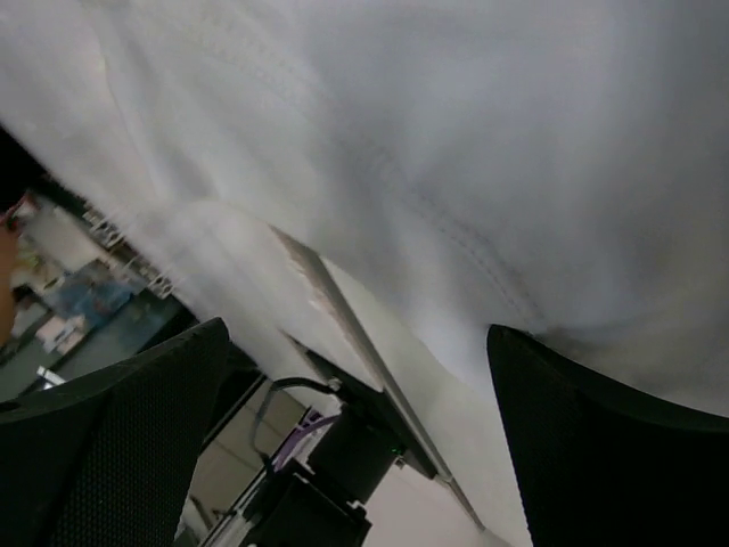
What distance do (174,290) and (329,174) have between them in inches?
24.58

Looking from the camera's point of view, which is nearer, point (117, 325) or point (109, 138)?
point (109, 138)

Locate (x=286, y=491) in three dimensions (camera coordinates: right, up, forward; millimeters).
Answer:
(-66, -165, 332)

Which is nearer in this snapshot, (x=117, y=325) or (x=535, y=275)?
(x=535, y=275)

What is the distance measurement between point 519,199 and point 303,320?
0.219m

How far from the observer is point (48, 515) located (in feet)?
0.226

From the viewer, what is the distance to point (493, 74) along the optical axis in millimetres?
79

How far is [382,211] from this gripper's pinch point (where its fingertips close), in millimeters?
40

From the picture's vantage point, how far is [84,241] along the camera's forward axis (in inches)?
30.86

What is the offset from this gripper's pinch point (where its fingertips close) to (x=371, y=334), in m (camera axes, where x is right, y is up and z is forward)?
(0.004, -0.016, 0.098)

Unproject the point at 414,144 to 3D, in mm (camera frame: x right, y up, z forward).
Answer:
(9, 30, 106)

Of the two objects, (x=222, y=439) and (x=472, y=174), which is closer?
(x=472, y=174)

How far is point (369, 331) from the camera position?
0.243 meters

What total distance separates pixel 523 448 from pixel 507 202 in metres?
0.062

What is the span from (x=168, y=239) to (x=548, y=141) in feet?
1.355

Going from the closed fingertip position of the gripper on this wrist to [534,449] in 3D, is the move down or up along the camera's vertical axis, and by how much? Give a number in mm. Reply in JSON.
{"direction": "down", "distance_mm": 23}

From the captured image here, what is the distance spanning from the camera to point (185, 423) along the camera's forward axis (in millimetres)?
114

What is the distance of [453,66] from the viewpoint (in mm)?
83

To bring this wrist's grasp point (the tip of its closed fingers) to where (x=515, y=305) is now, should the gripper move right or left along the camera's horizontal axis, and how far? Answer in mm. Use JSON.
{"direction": "right", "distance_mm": 46}

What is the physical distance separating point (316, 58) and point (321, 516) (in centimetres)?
32.8

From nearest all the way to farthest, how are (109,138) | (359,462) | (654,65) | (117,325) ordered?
(654,65)
(109,138)
(359,462)
(117,325)

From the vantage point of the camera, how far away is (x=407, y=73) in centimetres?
9.2

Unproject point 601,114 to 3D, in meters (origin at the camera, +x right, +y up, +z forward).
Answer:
(0.037, 0.025, 0.072)

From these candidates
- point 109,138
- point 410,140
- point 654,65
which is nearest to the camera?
point 654,65

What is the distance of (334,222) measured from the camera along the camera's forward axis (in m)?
0.164

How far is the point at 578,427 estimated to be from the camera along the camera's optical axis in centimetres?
8.3

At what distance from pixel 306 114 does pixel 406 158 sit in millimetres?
34
